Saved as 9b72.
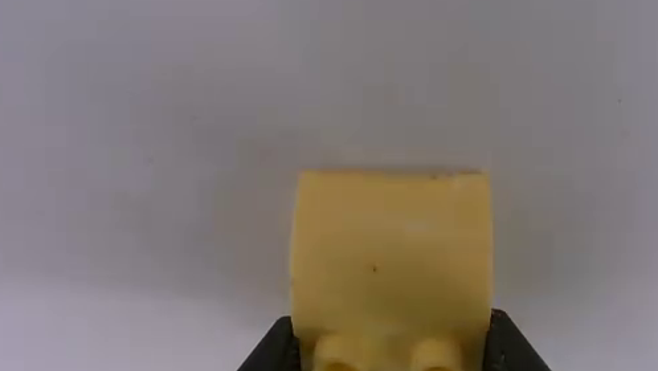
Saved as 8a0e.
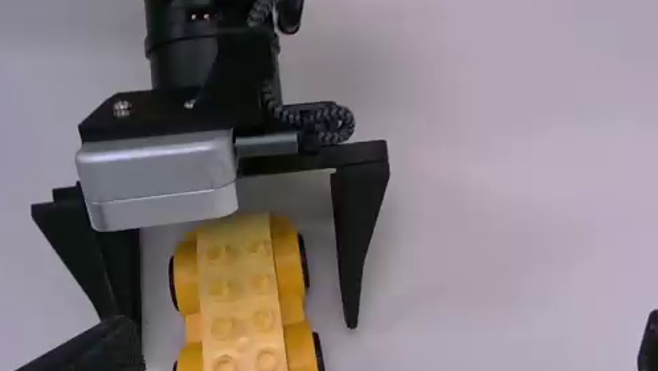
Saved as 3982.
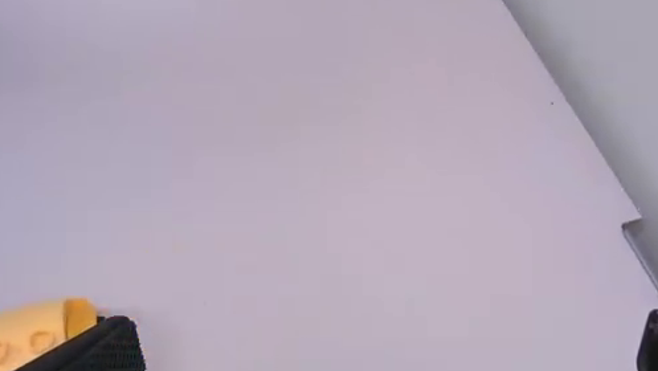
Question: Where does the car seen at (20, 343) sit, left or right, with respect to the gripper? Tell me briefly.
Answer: Hmm, left.

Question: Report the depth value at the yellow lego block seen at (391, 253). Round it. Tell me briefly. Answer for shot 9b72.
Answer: Roughly 3 inches.

